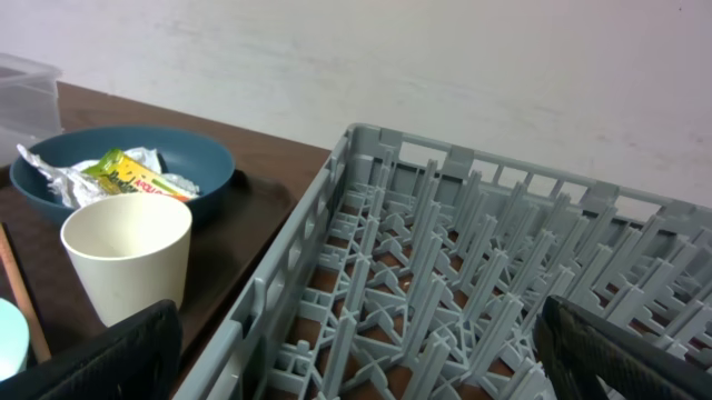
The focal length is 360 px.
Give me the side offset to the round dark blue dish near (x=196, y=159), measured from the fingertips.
Left by 20.3 cm.
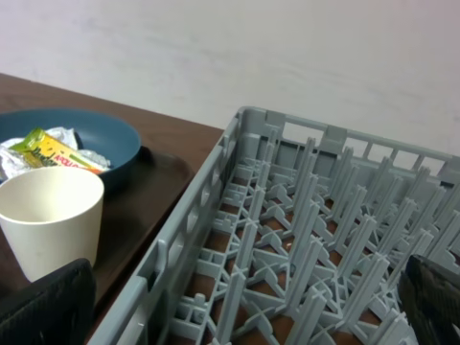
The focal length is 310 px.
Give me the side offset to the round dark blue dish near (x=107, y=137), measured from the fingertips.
Left by 20.3 cm.
